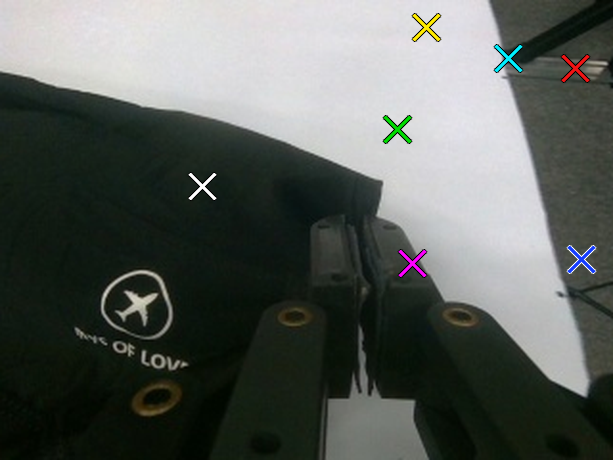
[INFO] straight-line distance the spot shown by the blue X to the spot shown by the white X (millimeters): 890
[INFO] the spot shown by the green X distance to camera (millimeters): 199
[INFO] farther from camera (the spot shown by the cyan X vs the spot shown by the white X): spot shown by the cyan X
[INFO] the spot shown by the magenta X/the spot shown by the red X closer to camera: spot shown by the magenta X
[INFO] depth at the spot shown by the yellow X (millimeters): 240
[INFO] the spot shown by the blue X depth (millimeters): 825
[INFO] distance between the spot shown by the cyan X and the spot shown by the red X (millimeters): 182
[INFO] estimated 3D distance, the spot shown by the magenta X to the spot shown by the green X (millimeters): 128
